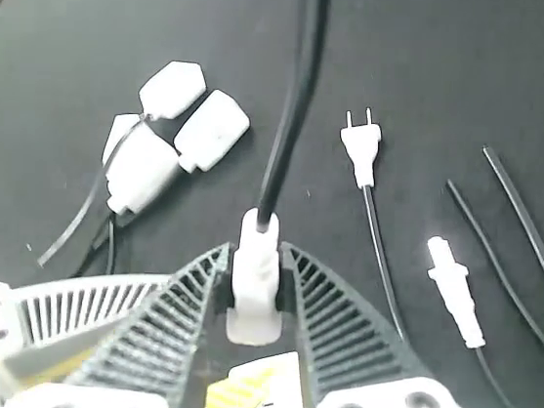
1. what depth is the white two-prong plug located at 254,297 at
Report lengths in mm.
119 millimetres
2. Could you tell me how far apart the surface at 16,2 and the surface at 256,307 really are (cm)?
59.4 centimetres
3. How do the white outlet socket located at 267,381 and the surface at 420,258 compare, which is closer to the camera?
The white outlet socket located at 267,381
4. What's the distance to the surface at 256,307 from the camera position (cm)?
12.0 centimetres
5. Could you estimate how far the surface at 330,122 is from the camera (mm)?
296 millimetres
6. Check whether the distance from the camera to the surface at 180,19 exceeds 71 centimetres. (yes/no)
No
